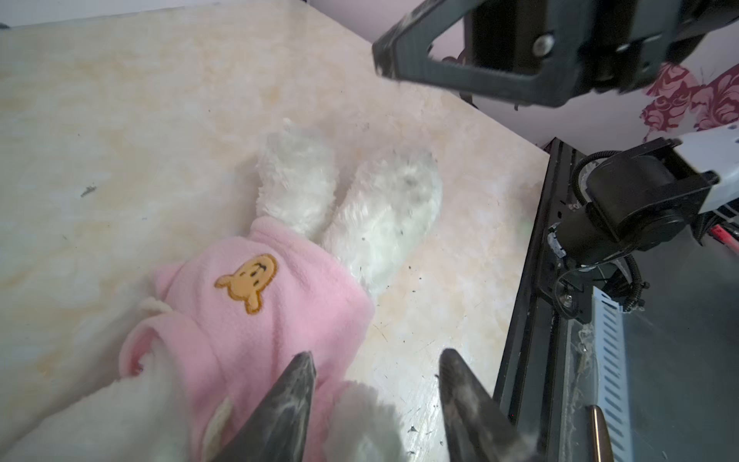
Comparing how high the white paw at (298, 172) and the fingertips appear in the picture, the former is higher.
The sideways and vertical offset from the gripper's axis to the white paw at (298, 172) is 59 millimeters left and 25 millimeters up.
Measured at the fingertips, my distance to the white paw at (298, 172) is 159 millimeters.
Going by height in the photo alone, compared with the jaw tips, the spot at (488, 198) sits higher.
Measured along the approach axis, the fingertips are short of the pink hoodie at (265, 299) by 54 millimeters.
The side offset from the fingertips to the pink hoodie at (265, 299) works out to 61 millimeters left.
